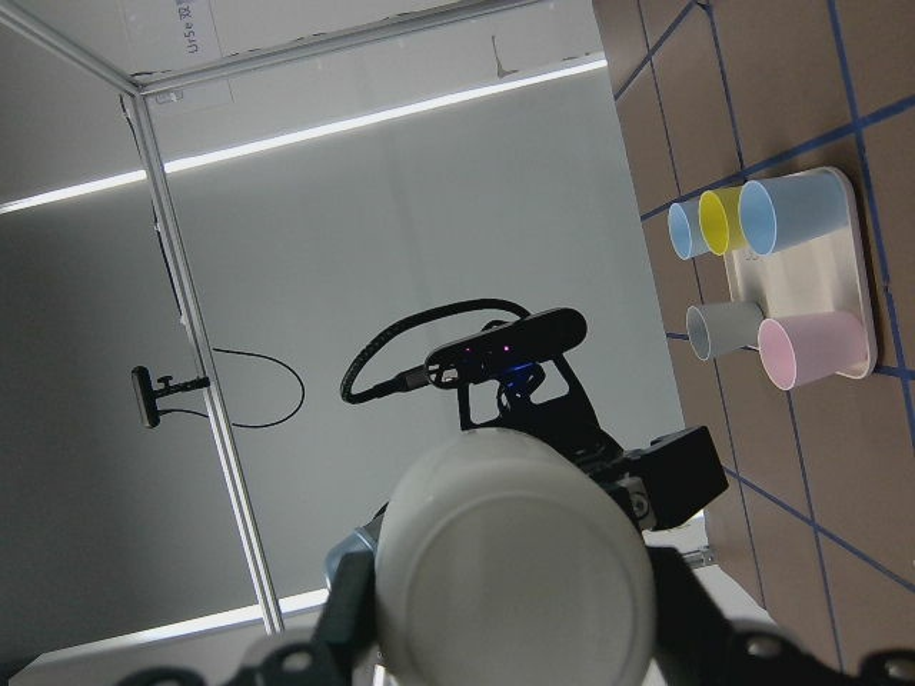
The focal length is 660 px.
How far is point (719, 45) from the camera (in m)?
0.829
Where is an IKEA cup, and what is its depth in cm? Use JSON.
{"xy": [805, 349], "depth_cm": 65.3}
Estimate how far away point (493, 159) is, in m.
2.211
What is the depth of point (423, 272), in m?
2.253
